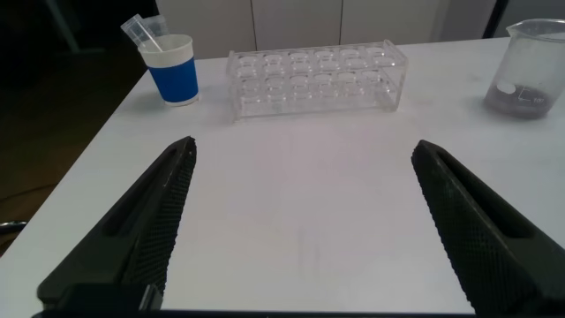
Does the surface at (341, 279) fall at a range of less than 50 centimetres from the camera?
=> yes
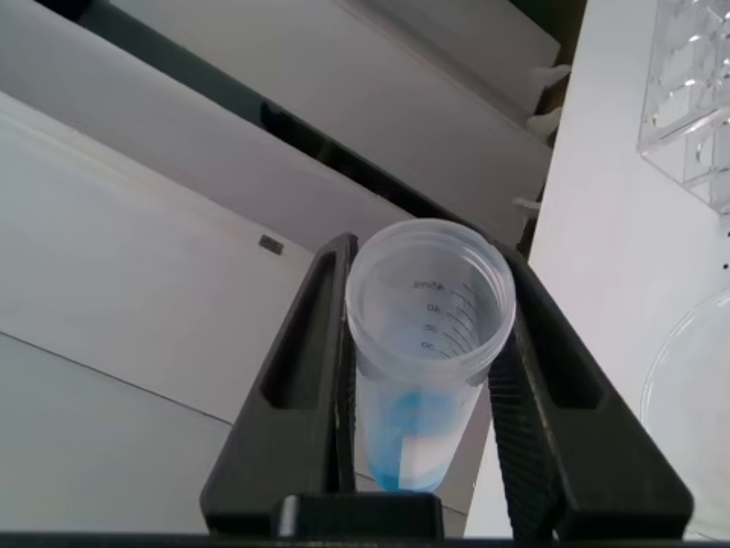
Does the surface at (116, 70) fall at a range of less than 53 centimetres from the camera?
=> no
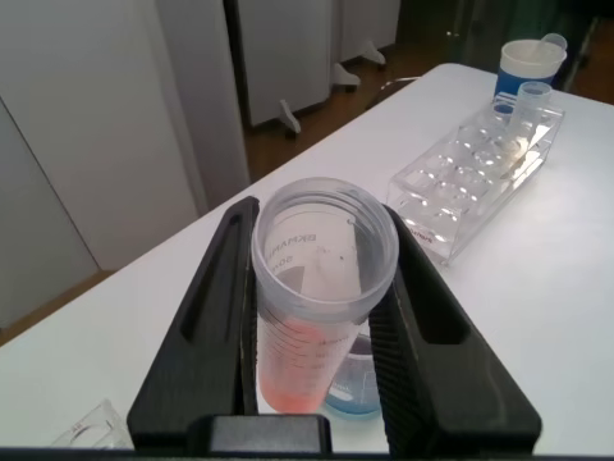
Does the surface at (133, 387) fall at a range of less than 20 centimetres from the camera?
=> no
